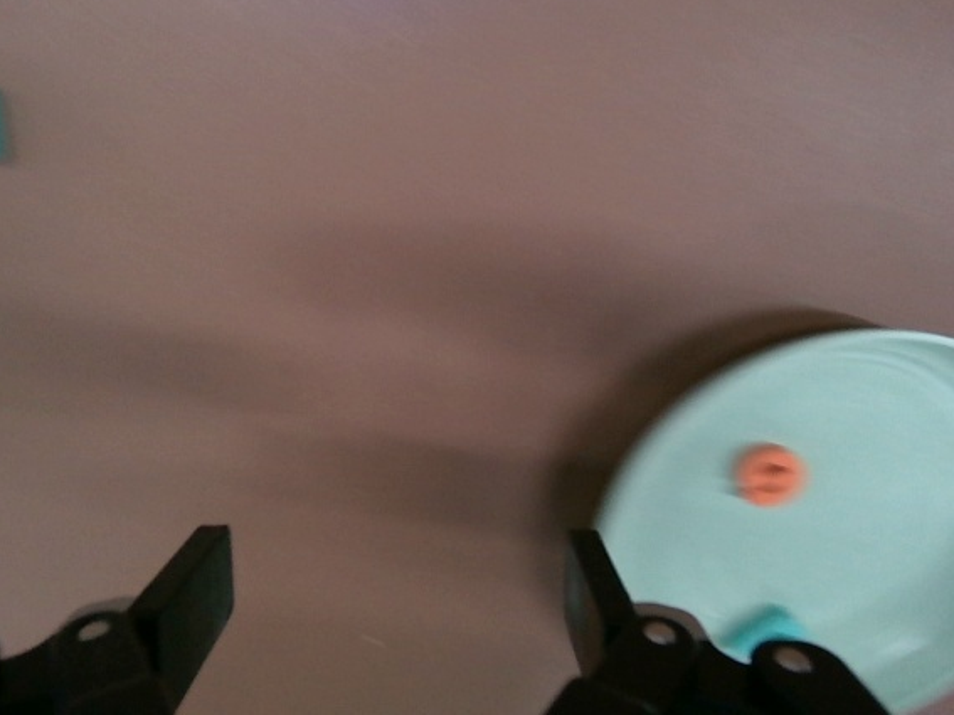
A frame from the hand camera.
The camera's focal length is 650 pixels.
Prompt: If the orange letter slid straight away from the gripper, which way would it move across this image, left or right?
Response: Right.

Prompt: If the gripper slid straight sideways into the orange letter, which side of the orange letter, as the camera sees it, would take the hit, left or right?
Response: Left.

